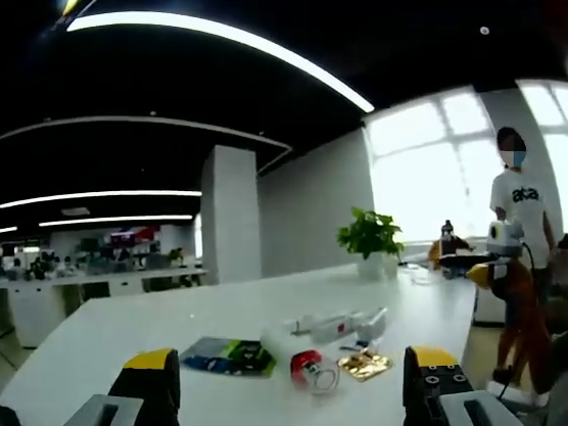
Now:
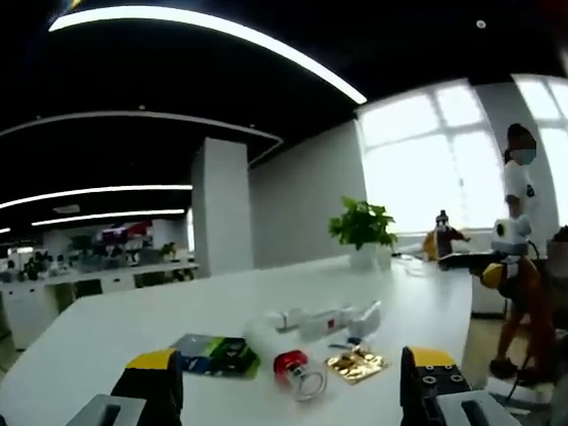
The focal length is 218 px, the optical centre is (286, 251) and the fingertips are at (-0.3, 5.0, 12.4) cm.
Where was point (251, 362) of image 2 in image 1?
[268, 362]
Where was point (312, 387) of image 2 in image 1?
[325, 382]
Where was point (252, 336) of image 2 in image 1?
[268, 339]
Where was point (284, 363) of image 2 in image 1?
[300, 362]
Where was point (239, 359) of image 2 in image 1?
[256, 360]
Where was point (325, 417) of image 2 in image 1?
[336, 413]
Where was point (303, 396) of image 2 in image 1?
[318, 390]
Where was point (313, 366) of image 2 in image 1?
[326, 363]
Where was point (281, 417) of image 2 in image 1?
[295, 413]
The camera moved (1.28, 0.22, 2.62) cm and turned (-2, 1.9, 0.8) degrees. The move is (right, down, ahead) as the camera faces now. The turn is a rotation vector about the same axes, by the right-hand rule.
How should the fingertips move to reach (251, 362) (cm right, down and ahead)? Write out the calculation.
Same point in image 1: (268, 362)
Lens distortion: too large to triangulate
Depth by eye ≈ 27.1 cm
Right of the camera ≈ -4.9 cm
Down from the camera ≈ 15.3 cm
Offset = (right, down, depth) - fingertips = (-4.9, 15.3, 27.1) - (-0.3, 5.0, 12.4) = (-4.6, 10.3, 14.7) cm
Would closing now pinch that exact spot? no
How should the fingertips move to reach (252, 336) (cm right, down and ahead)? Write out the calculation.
Same point in image 1: (268, 339)
Lens distortion: too large to triangulate
Depth by eye ≈ 29.6 cm
Right of the camera ≈ -4.9 cm
Down from the camera ≈ 12.3 cm
Offset = (right, down, depth) - fingertips = (-4.9, 12.3, 29.6) - (-0.3, 5.0, 12.4) = (-4.6, 7.3, 17.2) cm
Would closing now pinch that exact spot? no
